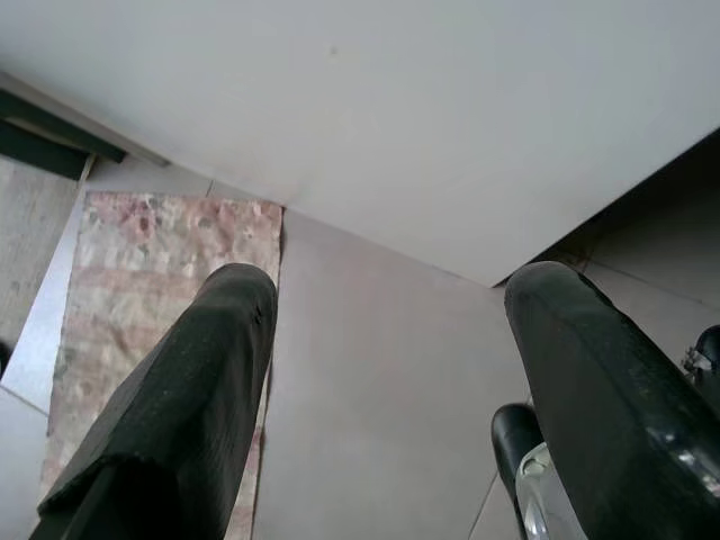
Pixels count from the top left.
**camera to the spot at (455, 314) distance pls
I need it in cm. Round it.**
65 centimeters

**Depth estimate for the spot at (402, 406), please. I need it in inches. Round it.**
26 inches

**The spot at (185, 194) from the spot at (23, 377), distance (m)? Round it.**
0.44 meters

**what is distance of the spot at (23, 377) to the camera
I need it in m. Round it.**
0.81 meters

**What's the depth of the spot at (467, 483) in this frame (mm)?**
632 millimeters

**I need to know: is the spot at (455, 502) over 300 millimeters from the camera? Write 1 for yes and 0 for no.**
1

